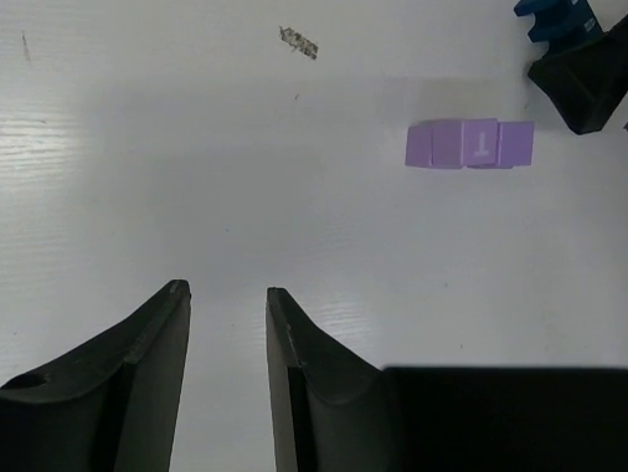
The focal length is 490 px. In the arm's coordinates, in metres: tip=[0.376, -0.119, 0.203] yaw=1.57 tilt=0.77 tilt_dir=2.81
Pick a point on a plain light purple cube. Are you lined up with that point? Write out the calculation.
Plain light purple cube: pixel (461, 142)
Spot straight below the gripper: (152, 220)
Error right in the image ≈ 0.194 m
Error up in the image ≈ 0.054 m
Image right, in the arm's axes = (cos(yaw), sin(yaw)) = (cos(1.57), sin(1.57)) = (0.001, 1.000)
Image up, in the arm's axes = (-sin(yaw), cos(yaw)) = (-1.000, 0.001)
Move = error right × image right + error up × image up = 0.194 × (0.001, 1.000) + 0.054 × (-1.000, 0.001) = (-0.054, 0.194) m
New position = tip + move = (0.376, -0.119) + (-0.054, 0.194) = (0.322, 0.075) m
Distance to move = √((-0.054)² + 0.194²) = 0.201 m
Lined up (within 0.02 m)? 0.201 ≥ 0.02, so no
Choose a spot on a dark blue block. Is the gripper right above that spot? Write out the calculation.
Dark blue block: pixel (565, 24)
Spot straight below the gripper: (152, 220)
Error right in the image ≈ 0.302 m
Error up in the image ≈ 0.143 m
Image right, in the arm's axes = (cos(yaw), sin(yaw)) = (cos(1.57), sin(1.57)) = (0.001, 1.000)
Image up, in the arm's axes = (-sin(yaw), cos(yaw)) = (-1.000, 0.001)
Move = error right × image right + error up × image up = 0.302 × (0.001, 1.000) + 0.143 × (-1.000, 0.001) = (-0.143, 0.302) m
New position = tip + move = (0.376, -0.119) + (-0.143, 0.302) = (0.233, 0.183) m
Distance to move = √((-0.143)² + 0.302²) = 0.334 m
Lined up (within 0.02 m)? 0.334 ≥ 0.02, so no
